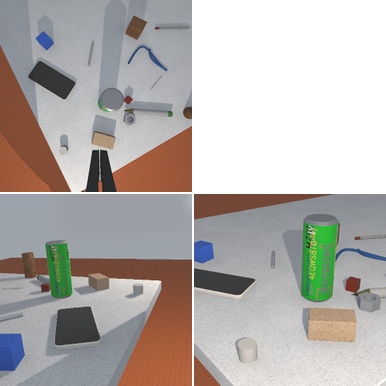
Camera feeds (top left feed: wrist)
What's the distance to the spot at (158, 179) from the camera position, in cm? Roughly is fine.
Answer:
103 centimeters
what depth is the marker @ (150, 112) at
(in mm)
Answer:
412 millimeters
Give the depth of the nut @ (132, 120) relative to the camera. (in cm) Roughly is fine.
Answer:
41 centimeters
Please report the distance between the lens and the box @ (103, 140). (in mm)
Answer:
385 millimeters
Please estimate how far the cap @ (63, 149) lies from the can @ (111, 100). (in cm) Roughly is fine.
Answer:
21 centimeters
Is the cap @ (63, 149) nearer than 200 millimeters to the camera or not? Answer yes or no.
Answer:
no
